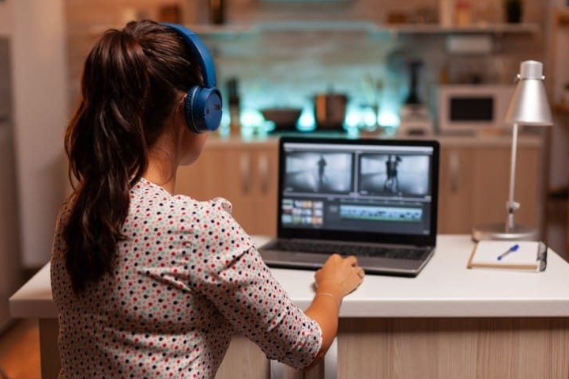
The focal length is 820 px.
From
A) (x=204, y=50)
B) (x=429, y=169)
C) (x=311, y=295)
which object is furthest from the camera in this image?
(x=429, y=169)

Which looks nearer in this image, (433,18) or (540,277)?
(540,277)

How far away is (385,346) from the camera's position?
1874mm

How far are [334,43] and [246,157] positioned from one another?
3.21 ft

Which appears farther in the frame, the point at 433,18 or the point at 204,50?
the point at 433,18

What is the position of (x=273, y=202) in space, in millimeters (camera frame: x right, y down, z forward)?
(-59, 70, 4531)

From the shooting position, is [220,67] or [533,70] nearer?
[533,70]

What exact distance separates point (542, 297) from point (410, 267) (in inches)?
12.8

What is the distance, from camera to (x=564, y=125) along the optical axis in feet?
15.9

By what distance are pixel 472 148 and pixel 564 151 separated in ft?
2.51

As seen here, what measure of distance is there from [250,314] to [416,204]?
96cm

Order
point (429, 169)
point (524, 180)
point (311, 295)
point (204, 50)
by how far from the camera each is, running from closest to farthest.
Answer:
point (204, 50), point (311, 295), point (429, 169), point (524, 180)

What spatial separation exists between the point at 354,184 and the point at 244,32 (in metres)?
2.83

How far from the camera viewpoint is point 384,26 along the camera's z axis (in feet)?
15.5

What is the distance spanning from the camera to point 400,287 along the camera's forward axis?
6.10ft

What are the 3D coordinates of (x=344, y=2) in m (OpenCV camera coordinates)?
(0.36, -1.10, 4.85)

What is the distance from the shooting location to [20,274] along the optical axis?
4225 mm

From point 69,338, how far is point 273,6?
380 cm

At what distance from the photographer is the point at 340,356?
1.88 m

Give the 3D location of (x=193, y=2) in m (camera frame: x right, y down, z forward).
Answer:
(-0.52, -1.07, 4.72)

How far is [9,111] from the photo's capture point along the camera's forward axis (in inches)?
162

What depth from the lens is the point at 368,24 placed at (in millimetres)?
4879

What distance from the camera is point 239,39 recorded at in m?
4.95
